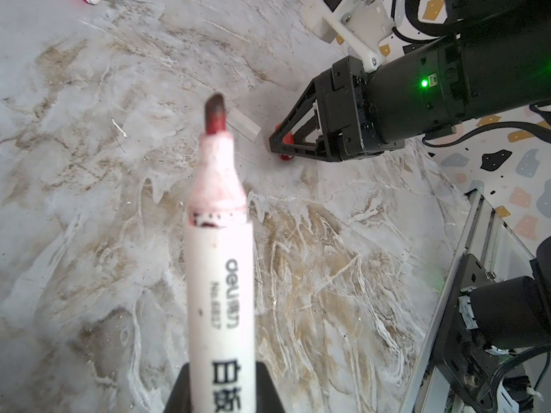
Please tell me the depth of the surface at x=365, y=216 as seen from the camera. -> Depth: 0.359 m.
Please tell me the depth of the surface at x=177, y=66 as seen from the camera. -> Depth: 0.294 m.
Please tell me the depth of the surface at x=320, y=228 as seen from the camera. -> Depth: 0.301 m.
Please tell me the depth of the surface at x=86, y=252 as seen from the camera. -> Depth: 0.161 m.
Please tell me the depth of the surface at x=491, y=154 as seen from the camera. -> Depth: 0.589 m.
Please tell me the depth of the surface at x=53, y=49 as seen from the camera. -> Depth: 0.215 m.
What is the distance between the camera and the surface at x=246, y=373? -> About 0.063 m.
Estimate the distance that separates the surface at x=365, y=216 and the surface at x=320, y=228. -> Approximately 0.084 m.
